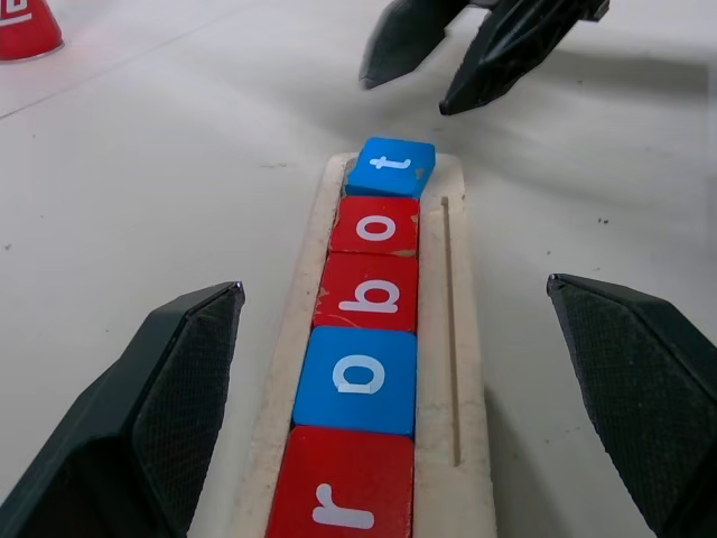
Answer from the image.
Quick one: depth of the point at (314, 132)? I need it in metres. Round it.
0.24 metres
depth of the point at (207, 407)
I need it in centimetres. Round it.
8 centimetres
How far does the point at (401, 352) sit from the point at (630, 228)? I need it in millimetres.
118 millimetres
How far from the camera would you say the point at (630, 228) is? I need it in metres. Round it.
0.18 metres
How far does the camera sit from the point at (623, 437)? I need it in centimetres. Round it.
7 centimetres
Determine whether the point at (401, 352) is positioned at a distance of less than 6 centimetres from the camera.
nope
